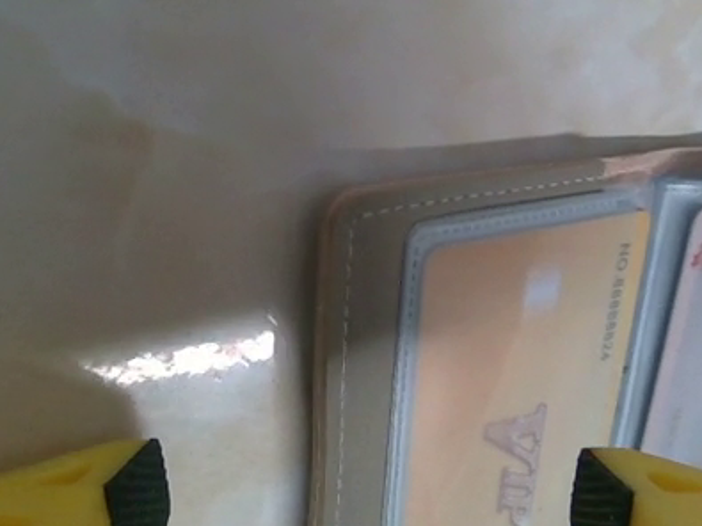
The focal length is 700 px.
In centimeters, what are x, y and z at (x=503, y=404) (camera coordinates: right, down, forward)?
(2.8, 2.5, 12.7)

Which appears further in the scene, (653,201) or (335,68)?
(653,201)

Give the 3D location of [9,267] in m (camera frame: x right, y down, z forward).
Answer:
(-0.039, 0.000, 0.081)

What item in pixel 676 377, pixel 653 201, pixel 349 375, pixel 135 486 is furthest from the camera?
pixel 676 377

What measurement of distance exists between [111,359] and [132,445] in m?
0.011

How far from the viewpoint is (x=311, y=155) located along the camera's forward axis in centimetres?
9.7

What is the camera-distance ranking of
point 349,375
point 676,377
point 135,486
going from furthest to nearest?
point 676,377
point 349,375
point 135,486

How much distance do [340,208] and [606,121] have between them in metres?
0.061

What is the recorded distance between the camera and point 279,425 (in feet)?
0.364

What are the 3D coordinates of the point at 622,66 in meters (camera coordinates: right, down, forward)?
(0.051, -0.037, 0.127)

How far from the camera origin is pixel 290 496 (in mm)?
118

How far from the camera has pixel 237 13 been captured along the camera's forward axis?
0.084 m

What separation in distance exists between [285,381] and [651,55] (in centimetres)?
9.1

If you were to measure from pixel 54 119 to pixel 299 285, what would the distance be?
0.041 meters

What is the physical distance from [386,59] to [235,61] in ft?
0.076

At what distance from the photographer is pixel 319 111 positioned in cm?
9.6

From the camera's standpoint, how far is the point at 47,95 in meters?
0.076

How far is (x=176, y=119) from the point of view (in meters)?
0.085

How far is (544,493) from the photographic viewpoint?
0.473 ft

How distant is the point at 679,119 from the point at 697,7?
0.022 meters

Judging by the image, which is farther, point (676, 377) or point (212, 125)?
point (676, 377)

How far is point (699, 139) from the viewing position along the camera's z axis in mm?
148

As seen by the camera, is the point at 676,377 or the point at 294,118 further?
the point at 676,377
